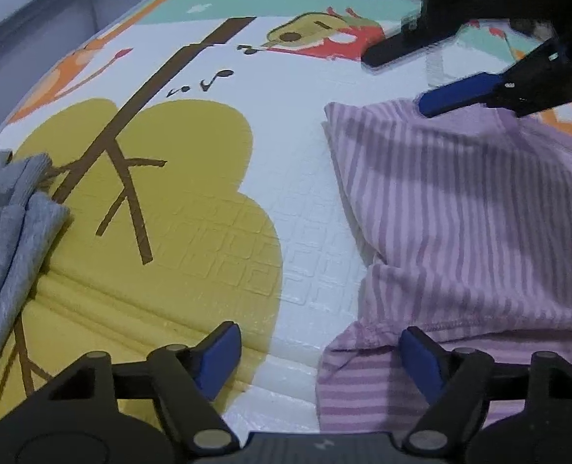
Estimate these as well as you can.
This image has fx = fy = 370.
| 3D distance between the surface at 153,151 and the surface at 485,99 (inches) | 9 |
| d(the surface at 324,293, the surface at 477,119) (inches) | 8 |
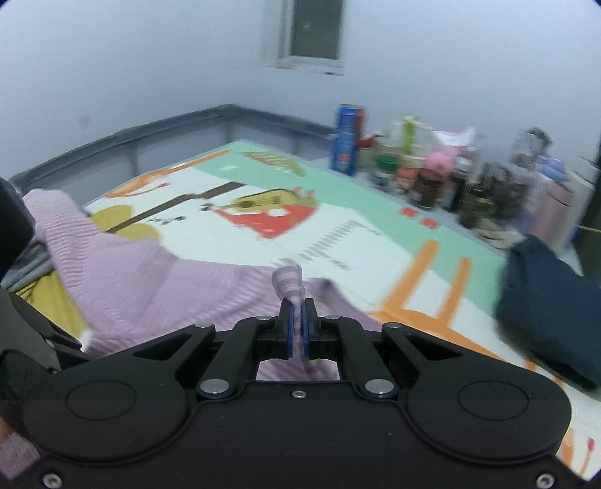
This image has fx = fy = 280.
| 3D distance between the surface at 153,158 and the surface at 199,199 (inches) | 51 |
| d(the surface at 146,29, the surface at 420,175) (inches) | 59 |
